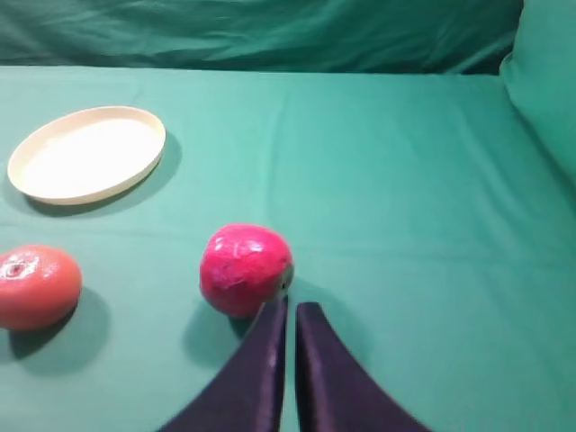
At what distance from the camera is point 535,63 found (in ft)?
1.81

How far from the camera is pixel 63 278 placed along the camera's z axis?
0.39 m

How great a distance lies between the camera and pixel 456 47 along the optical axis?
2.242 ft

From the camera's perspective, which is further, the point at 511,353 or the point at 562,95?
the point at 562,95

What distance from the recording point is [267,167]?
1.775 ft

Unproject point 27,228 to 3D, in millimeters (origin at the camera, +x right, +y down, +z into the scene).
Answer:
(-286, 17, 494)

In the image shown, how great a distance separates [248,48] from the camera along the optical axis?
73.3cm

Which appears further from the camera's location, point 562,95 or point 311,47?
point 311,47

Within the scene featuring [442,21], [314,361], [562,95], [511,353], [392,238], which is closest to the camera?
[314,361]

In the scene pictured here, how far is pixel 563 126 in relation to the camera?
0.48 meters

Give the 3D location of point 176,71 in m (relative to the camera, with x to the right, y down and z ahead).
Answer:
(-0.180, -0.233, 0.731)

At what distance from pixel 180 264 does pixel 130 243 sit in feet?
0.22

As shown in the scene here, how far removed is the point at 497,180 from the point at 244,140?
0.31 m

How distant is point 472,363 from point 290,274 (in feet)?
0.53

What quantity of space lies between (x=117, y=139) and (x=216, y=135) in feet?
0.43

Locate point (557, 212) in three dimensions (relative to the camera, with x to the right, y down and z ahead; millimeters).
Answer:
(279, 0, 458)

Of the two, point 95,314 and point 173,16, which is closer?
point 95,314

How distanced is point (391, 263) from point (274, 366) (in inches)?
14.00

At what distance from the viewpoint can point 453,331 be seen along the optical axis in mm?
372

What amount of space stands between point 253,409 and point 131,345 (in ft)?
1.14

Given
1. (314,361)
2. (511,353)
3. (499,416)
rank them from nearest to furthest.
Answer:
(314,361)
(499,416)
(511,353)

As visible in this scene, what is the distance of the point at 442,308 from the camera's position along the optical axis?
1.274 feet

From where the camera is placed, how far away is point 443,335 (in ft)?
1.22
